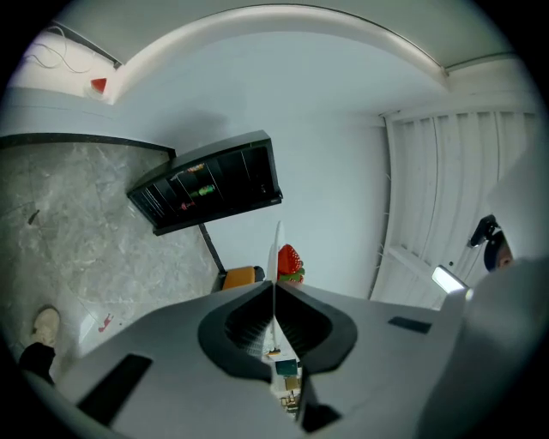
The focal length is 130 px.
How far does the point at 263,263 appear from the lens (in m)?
1.721

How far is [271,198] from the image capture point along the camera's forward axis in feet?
2.738

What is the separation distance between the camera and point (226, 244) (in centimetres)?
157.5

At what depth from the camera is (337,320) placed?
51 millimetres

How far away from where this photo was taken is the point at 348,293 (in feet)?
6.751
